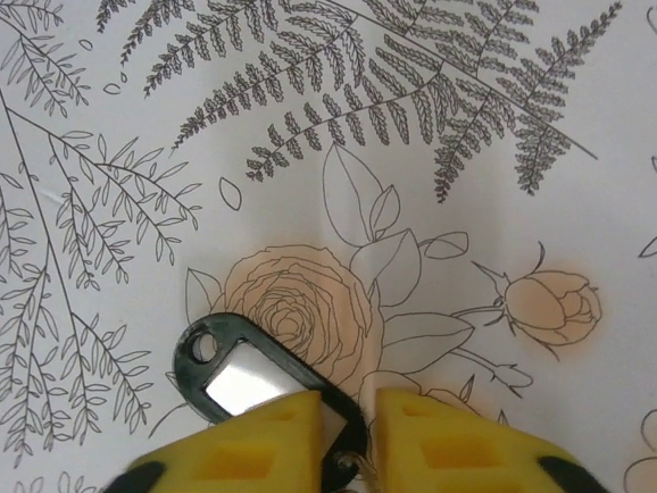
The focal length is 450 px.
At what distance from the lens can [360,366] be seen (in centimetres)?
9.8

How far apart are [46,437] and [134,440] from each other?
0.02 m

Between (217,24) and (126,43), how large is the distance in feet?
0.09

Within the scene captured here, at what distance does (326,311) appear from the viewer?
101mm

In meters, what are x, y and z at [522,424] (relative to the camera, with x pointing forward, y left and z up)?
(0.090, -0.040, -0.037)

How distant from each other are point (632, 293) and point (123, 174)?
0.402ft

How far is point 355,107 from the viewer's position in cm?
10.7

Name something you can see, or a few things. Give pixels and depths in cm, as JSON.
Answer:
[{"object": "black key tag", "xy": [243, 370], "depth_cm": 10.1}]

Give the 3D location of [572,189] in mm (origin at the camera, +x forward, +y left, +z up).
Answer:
(95, -53, 13)

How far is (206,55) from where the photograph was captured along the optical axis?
0.383ft

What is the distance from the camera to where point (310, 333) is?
0.330ft

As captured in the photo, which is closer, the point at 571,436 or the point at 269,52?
the point at 571,436

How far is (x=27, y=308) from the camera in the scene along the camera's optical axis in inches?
4.53

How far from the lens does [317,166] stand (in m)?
0.11

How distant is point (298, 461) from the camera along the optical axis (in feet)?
0.21
